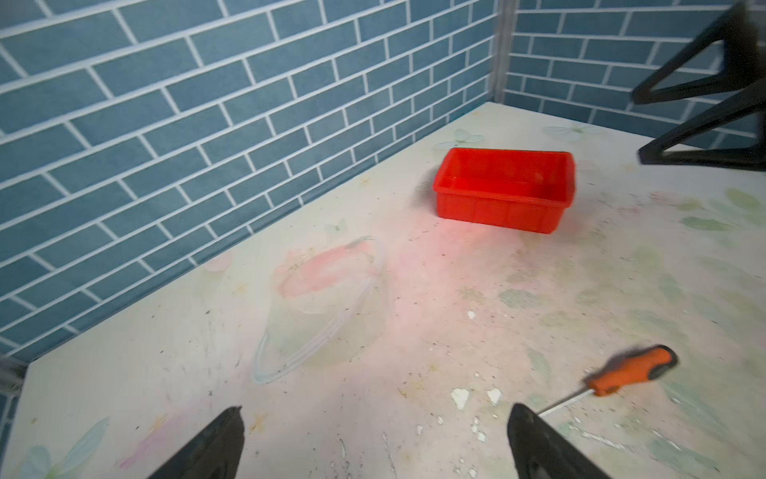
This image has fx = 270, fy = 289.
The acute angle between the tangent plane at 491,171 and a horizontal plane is 87°.
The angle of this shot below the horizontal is 43°.
